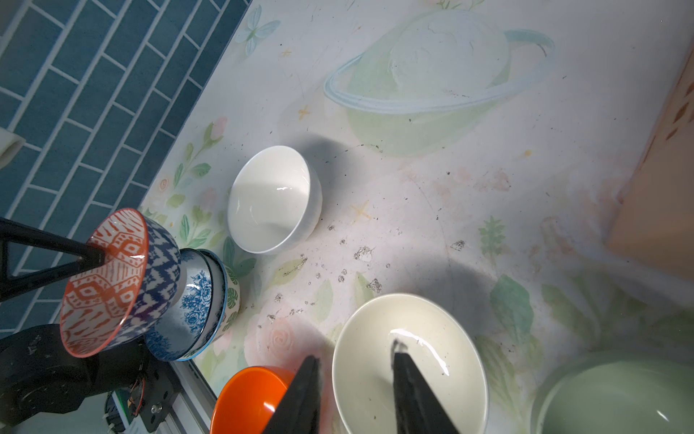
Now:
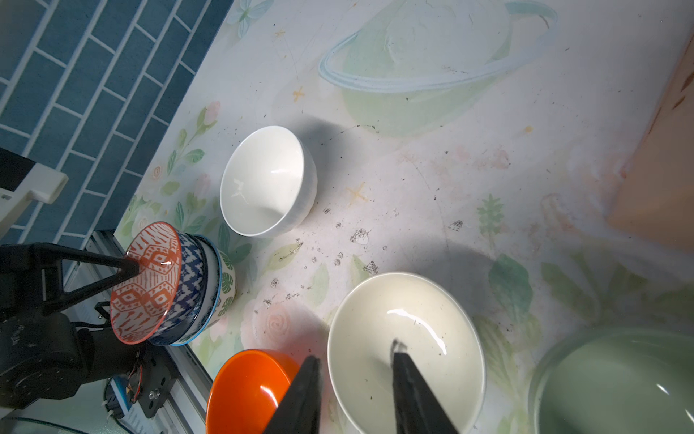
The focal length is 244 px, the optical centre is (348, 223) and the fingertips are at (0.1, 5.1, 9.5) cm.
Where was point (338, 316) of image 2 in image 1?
[343, 335]
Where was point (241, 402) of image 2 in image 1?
[245, 419]
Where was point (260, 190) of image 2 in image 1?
[267, 206]
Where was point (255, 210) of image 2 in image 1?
[261, 226]
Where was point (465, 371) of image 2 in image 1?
[467, 391]
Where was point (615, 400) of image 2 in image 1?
[616, 424]
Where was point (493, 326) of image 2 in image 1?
[495, 346]
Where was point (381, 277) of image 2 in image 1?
[385, 298]
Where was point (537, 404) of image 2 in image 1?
[540, 428]
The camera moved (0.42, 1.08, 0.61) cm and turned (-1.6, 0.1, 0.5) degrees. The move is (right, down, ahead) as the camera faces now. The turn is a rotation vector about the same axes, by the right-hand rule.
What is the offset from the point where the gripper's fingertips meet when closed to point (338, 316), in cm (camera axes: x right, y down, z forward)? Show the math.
Same point in image 1: (343, 335)
Lens distortion: small, but non-square pixels can throw off triangulation
Depth by eye ≈ 20.6 cm
Right of the camera ≈ -0.8 cm
Down from the camera ≈ 7.3 cm
Offset = (right, down, depth) − fingertips = (-0.8, 7.3, 20.6) − (0.1, 5.1, 9.5) = (-0.9, 2.2, 11.1) cm
Between the fingers? no
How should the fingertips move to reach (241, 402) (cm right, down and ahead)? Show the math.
Same point in image 1: (245, 419)
Lens distortion: small
With the camera's turn undone = (245, 419) rotated by (1.6, -0.1, -0.5) degrees = (248, 409)
Parallax in x = 248 − 241 = 7 px, too small to triangulate
Depth by eye ≈ 26.2 cm
Right of the camera ≈ -11.6 cm
Down from the camera ≈ 17.9 cm
Offset = (right, down, depth) − fingertips = (-11.6, 17.9, 26.2) − (0.1, 5.1, 9.5) = (-11.7, 12.8, 16.7) cm
Between the fingers? no
